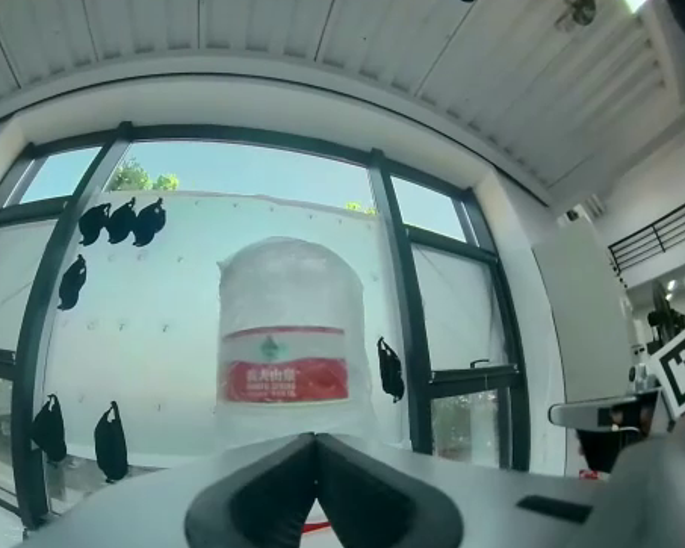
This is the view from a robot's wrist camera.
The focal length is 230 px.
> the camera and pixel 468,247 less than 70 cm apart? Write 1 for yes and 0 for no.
0
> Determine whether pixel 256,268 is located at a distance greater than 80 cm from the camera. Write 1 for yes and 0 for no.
0
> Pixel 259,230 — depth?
About 108.7 cm from the camera.
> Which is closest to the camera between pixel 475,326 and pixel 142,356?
That would be pixel 142,356.
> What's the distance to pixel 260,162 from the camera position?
I'd estimate 134.8 cm.
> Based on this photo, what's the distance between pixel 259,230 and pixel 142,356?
My estimate is 77.3 cm.
